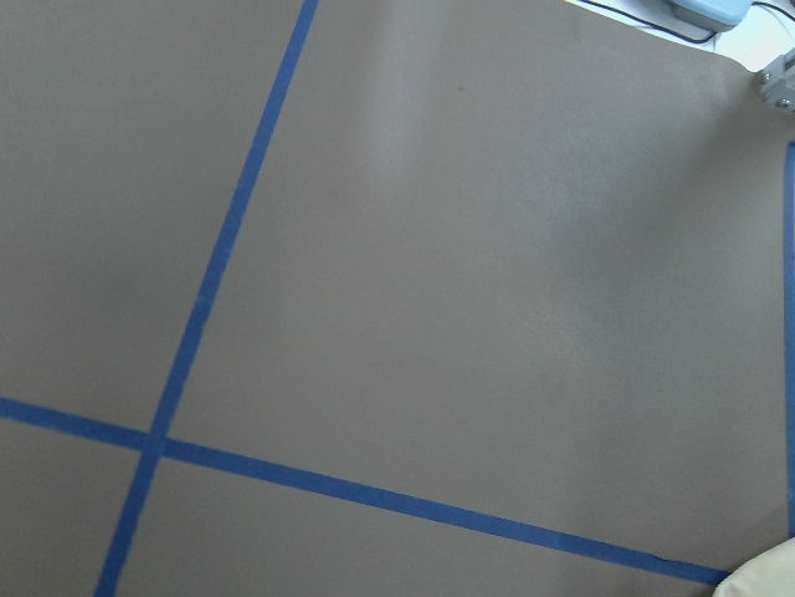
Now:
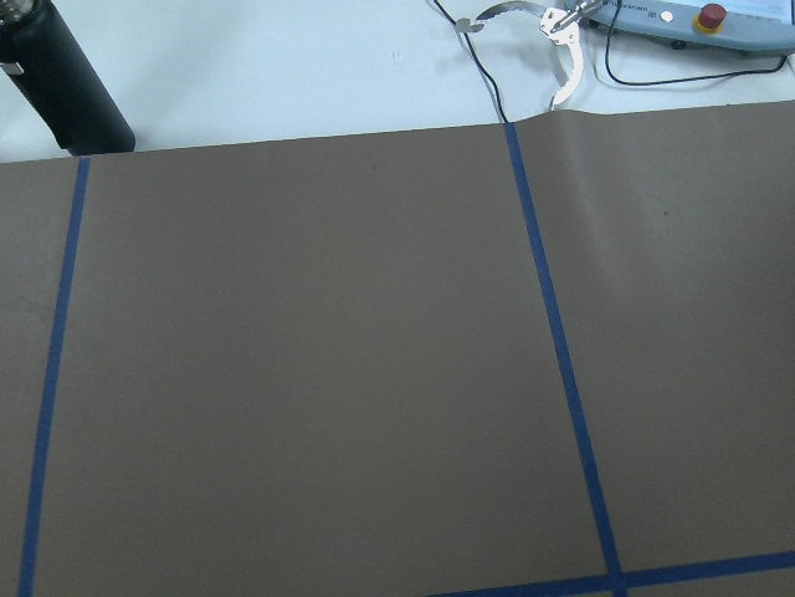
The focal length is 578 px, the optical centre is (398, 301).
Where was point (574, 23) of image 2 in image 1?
out of view
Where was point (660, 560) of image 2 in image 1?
[222, 441]
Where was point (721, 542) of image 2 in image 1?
[307, 449]
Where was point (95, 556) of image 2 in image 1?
out of view
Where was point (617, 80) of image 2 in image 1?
out of view
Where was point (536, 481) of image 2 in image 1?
[122, 300]
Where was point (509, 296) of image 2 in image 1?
[220, 93]
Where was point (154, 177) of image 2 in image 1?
out of view
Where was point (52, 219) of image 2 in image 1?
out of view
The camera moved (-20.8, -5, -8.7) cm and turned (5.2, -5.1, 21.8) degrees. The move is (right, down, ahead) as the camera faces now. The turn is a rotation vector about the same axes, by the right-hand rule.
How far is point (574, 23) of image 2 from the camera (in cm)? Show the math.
In image 1: out of view, so can't triangulate
Depth by eye ≈ 69.1 cm
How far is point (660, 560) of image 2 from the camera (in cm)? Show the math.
In image 1: (222, 441)
Lens distortion: small
With the camera's turn undone = (222, 441) rotated by (-5.2, 5.1, -21.8) degrees = (346, 541)
Parallax in x = 346 − 660 = -314 px
Pixels from centre = 346 − 398 = -52 px
Depth = (focal length × move right − pixels from centre × move ahead) / parallax = (578 × (-20.8) − (-52) × (-8.7)) / (-314) = (-12022.4 − 452.4) / (-314) = -12474.8 / (-314) = 39.7 cm
